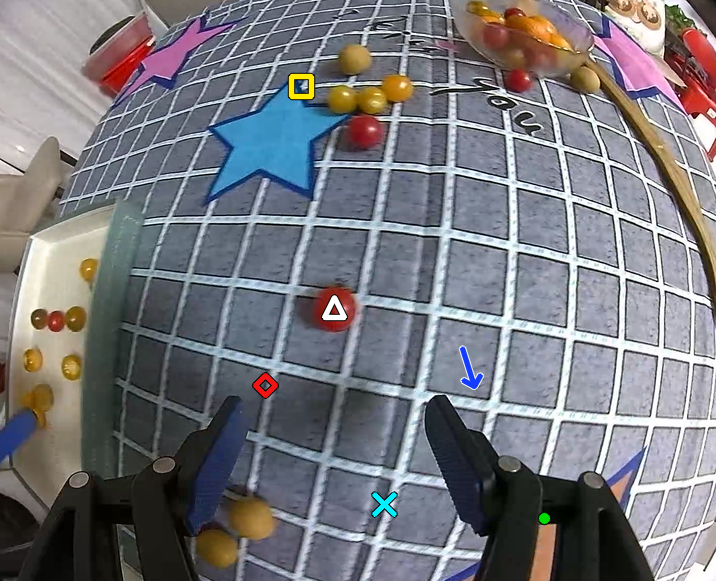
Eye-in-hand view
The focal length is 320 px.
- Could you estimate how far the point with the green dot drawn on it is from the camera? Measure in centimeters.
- 5.7 centimetres.
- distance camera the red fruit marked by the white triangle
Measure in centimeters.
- 15.3 centimetres.
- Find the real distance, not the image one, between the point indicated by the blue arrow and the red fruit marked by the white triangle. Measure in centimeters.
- 8.0 centimetres.
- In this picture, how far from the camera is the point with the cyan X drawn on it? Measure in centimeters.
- 13.7 centimetres.
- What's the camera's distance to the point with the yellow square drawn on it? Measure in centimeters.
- 22.3 centimetres.
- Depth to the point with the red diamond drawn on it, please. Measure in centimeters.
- 16.5 centimetres.
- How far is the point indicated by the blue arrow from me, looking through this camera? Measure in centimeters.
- 14.6 centimetres.
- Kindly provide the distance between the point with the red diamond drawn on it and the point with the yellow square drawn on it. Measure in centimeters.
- 23.3 centimetres.
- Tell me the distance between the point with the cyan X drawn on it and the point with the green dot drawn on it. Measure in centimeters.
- 10.1 centimetres.
